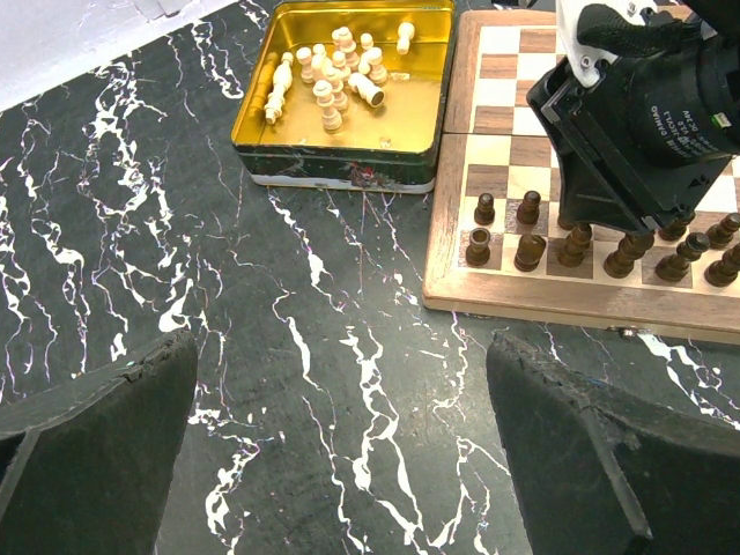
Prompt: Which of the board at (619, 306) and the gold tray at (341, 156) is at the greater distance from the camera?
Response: The gold tray

